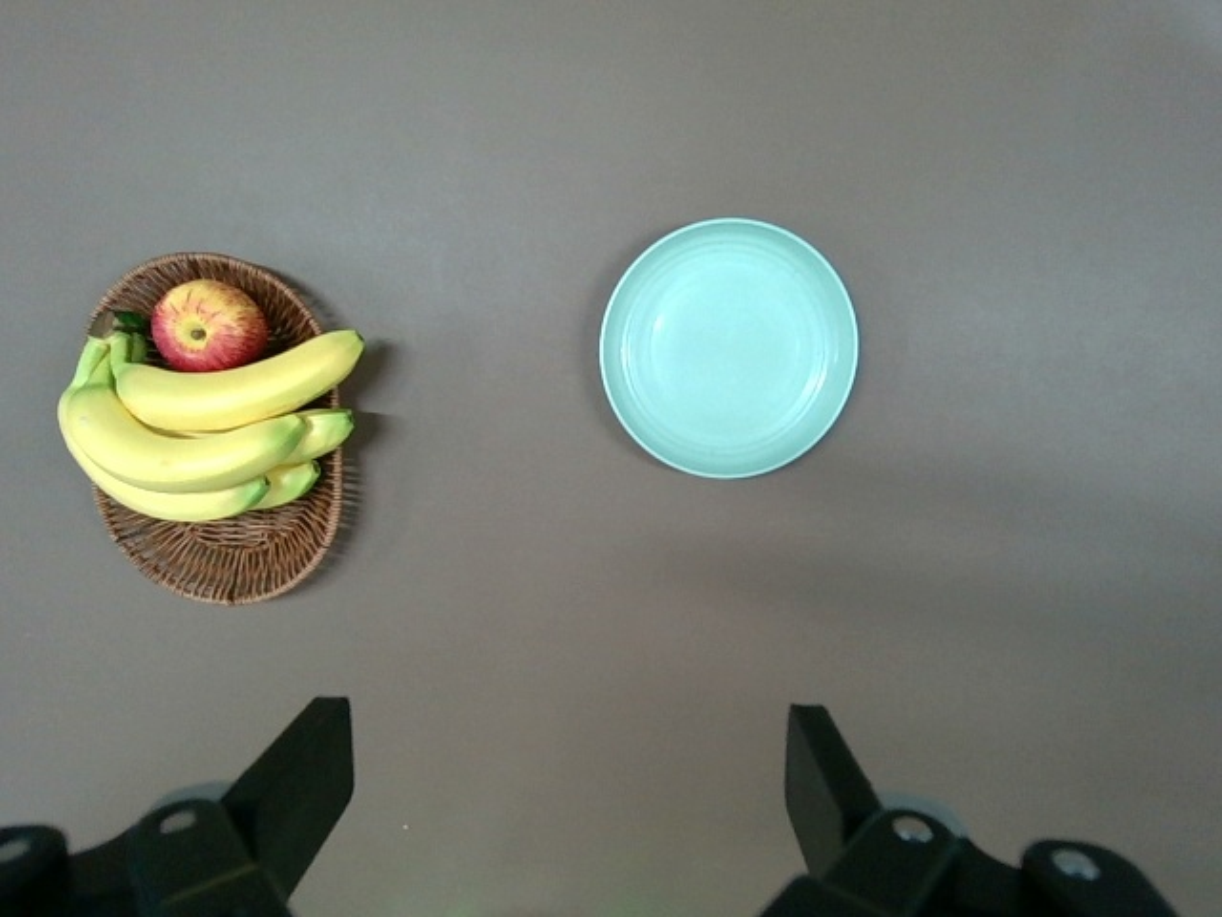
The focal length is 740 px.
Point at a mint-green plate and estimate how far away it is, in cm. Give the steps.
Position in the image: (728, 348)
Edge pixels: (728, 218), (728, 476)
Size in pixels = 476 - 218 = 258 px
Real size ~ 19.8 cm
Distance from the camera = focal length * real size / size in pixels = 740 * 19.8 / 258 = 56.8 cm
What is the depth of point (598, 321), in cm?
59.4
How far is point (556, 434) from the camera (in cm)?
60.9
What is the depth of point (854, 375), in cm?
59.7
